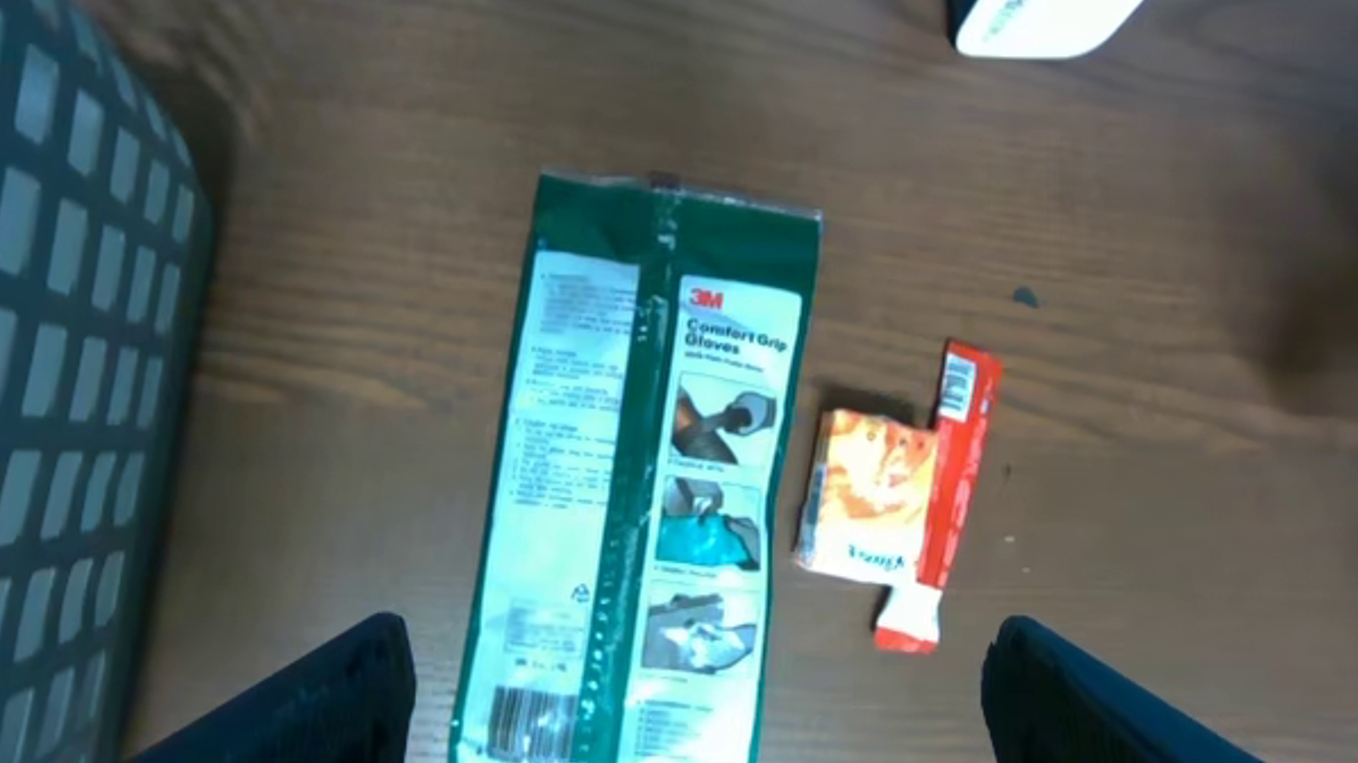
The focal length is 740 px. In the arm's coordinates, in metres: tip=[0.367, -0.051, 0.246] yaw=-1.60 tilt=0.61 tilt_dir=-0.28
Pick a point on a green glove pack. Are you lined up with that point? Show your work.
Green glove pack: pixel (657, 478)
Spot straight below the gripper: (597, 542)
Gap right in the image ≈ 0.026 m
Gap up in the image ≈ 0.029 m
Image right, in the arm's axes = (cos(yaw), sin(yaw)) = (cos(-1.60), sin(-1.60)) = (-0.029, -1.000)
Image up, in the arm's axes = (-sin(yaw), cos(yaw)) = (1.000, -0.029)
Move = gap right × image right + gap up × image up = 0.026 × (-0.029, -1.000) + 0.029 × (1.000, -0.029) = (0.028, -0.027) m
Target = tip + move = (0.367, -0.051) + (0.028, -0.027) = (0.395, -0.078) m
Distance to move = √(0.028² + (-0.027)²) = 0.039 m
Lined up (within 0.02 m)? 0.039 ≥ 0.02, so no
